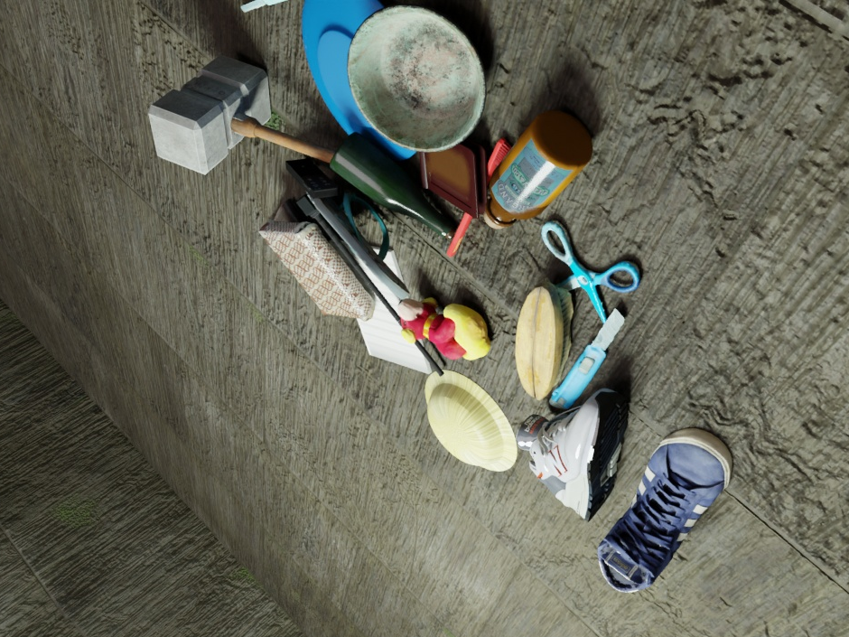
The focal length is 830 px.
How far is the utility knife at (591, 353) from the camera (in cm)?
98.9
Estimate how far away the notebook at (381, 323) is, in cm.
125.7
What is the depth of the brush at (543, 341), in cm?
99.3
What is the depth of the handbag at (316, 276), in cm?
124.1
